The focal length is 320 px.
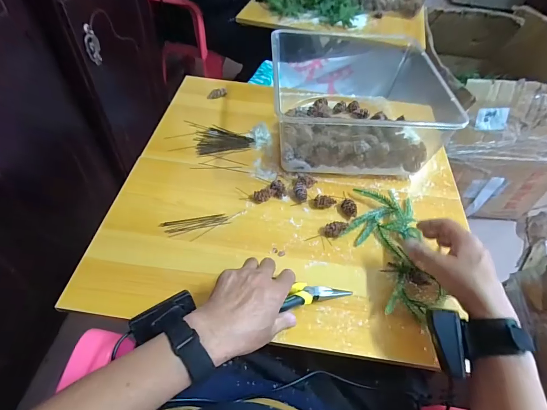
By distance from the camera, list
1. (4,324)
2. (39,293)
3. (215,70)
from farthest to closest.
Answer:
(215,70), (39,293), (4,324)

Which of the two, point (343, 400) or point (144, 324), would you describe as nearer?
point (144, 324)

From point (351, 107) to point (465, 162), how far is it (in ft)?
1.602

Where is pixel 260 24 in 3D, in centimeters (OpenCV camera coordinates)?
(-4.3, -57.2, 102.3)

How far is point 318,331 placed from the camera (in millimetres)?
428

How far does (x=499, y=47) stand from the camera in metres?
1.277

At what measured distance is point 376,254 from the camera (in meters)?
0.501

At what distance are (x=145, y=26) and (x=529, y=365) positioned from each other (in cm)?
110.4

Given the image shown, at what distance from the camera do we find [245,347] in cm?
33.8

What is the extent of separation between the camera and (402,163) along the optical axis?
22.68 inches

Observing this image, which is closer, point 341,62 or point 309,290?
point 309,290

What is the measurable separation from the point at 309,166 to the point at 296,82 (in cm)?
59.5

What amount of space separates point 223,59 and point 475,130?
0.934m

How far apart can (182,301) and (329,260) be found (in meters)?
0.232

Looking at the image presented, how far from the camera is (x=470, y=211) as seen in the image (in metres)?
1.122

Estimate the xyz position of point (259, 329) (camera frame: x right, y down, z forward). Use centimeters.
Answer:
(-1.5, 13.6, 35.1)

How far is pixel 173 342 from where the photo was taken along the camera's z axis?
1.022 feet

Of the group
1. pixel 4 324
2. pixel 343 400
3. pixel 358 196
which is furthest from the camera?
pixel 4 324

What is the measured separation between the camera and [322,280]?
47.1 centimetres

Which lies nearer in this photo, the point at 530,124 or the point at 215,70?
the point at 530,124

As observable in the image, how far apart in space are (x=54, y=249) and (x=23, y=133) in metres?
0.287

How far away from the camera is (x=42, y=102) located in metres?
0.679

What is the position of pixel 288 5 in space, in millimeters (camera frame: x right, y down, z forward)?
(47, -640, 1037)
